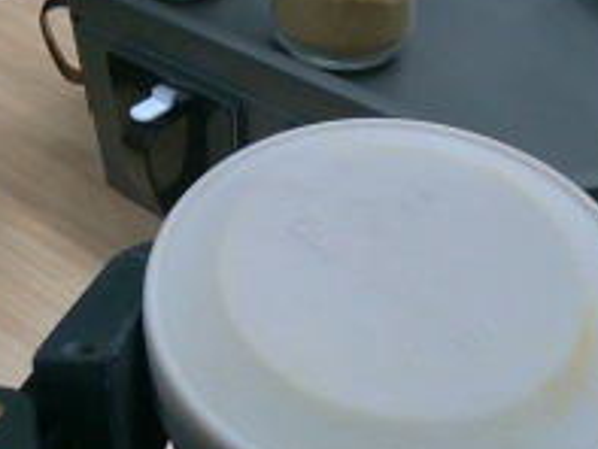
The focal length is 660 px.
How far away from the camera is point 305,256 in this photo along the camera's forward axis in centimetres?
7.4

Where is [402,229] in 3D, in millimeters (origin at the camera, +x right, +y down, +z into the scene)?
(12, 1, 78)

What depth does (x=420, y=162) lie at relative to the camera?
0.283 ft

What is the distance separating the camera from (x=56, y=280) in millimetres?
338

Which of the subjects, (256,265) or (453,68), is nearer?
(256,265)

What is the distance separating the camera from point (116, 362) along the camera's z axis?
68 millimetres

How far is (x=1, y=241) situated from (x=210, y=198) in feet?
1.029

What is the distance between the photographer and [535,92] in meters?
0.277

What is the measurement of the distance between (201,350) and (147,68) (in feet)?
0.804

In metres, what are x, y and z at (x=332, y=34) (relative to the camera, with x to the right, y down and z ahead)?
(0.014, -0.076, 0.268)

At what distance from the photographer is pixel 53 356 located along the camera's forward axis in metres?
0.067

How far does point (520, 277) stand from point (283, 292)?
0.026 meters

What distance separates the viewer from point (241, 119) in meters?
0.274

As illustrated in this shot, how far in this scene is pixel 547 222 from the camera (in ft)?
0.261

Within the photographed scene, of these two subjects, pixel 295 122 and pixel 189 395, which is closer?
pixel 189 395

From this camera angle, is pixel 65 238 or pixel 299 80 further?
pixel 65 238

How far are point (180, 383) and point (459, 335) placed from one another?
28mm

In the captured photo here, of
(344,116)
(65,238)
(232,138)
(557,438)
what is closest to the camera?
(557,438)

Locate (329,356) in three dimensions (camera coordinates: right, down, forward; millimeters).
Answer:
(3, 13, 65)

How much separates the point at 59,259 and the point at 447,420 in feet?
1.050

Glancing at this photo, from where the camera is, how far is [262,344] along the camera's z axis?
6.6 cm

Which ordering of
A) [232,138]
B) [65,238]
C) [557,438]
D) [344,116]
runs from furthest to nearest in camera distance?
[65,238] > [232,138] > [344,116] > [557,438]
